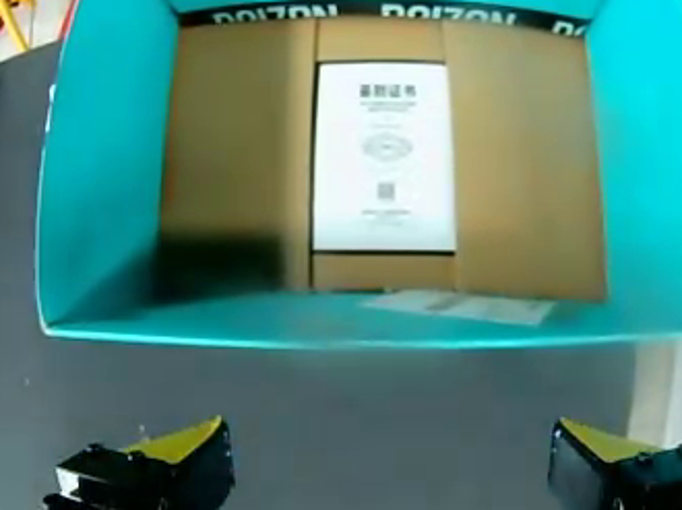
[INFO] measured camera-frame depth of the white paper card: 34.5 cm
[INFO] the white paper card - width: 11.1 cm
